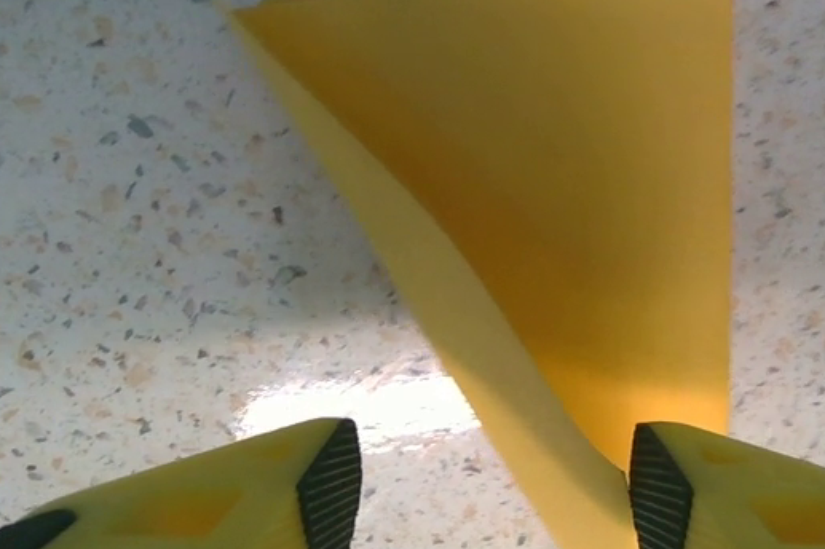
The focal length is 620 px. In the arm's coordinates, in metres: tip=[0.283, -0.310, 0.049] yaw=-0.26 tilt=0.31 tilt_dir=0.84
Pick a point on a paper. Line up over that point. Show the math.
Paper: pixel (521, 130)
Spot straight below the gripper: (471, 354)
Offset right in the picture ≈ 0.010 m
Offset up in the picture ≈ 0.046 m
Picture right, in the arm's axes = (cos(yaw), sin(yaw)) = (cos(-0.26), sin(-0.26)) = (0.966, -0.257)
Picture up, in the arm's axes = (-sin(yaw), cos(yaw)) = (0.257, 0.966)
Move = offset right × picture right + offset up × picture up = 0.010 × (0.966, -0.257) + 0.046 × (0.257, 0.966) = (0.021, 0.042) m
New position = tip + move = (0.283, -0.310) + (0.021, 0.042) = (0.304, -0.268) m
Distance to move = √(0.021² + 0.042²) = 0.047 m
Lined up before the move (within 0.02 m)? 0.047 ≥ 0.02, so no
